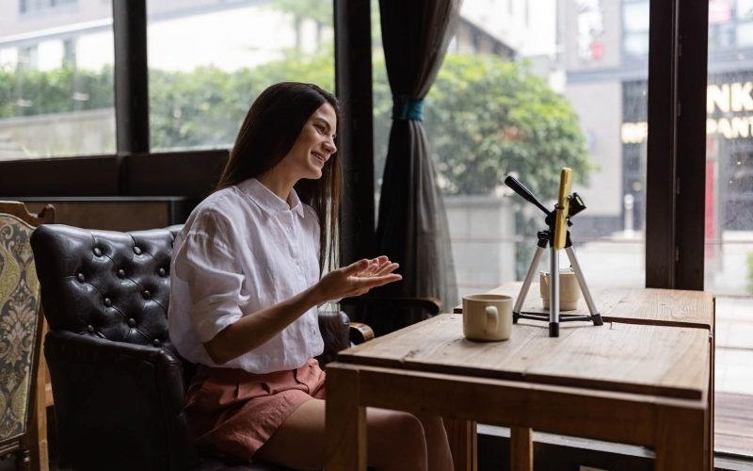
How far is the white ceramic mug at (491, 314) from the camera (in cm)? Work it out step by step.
Endpoints: (462, 317), (512, 317)
Real size ≈ 9.4 cm
Apparent size = 512 - 462 = 50 px
Focal length ≈ 700 px
Depth = focal length * real size / apparent size = 700 * 9.4 / 50 = 131.6 cm
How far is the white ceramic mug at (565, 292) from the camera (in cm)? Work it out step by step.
Endpoints: (562, 269), (562, 311)
Real size ≈ 9.9 cm
Apparent size = 311 - 269 = 42 px
Depth = focal length * real size / apparent size = 700 * 9.9 / 42 = 165.0 cm
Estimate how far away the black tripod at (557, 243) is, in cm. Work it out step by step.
Endpoints: (563, 167), (583, 321)
Real size ≈ 32.4 cm
Apparent size = sqrt((583 - 563)^2 + (321 - 167)^2) = 155 px
Depth = focal length * real size / apparent size = 700 * 32.4 / 155 = 146.3 cm
